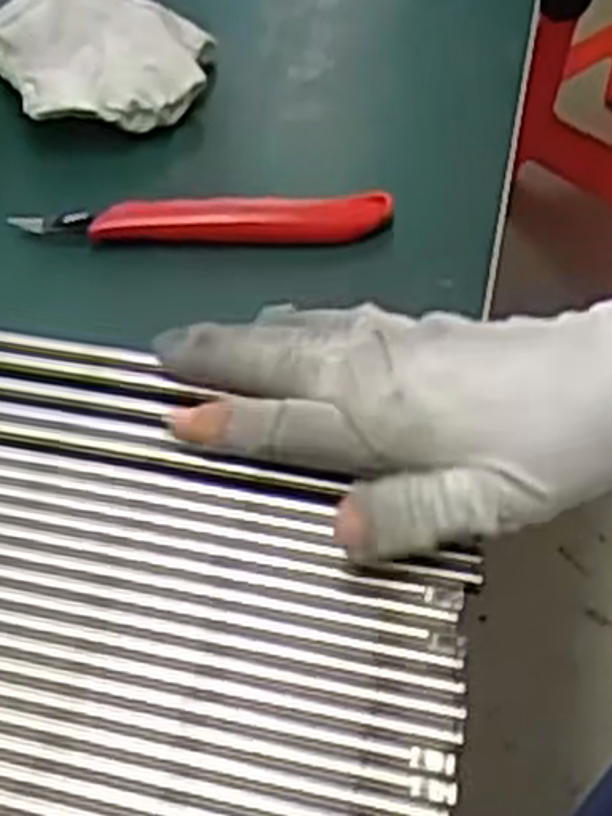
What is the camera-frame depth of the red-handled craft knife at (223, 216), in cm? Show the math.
Opposite edges: (18, 228), (392, 216)
Real size across the line of sight: about 15.5 cm
Size in pixels = sqrt((392 - 18)^2 + (228 - 216)^2) = 374 px
Focal length: about 1200 px
Depth = focal length * real size / size in pixels = 1200 * 15.5 / 374 = 49.7 cm
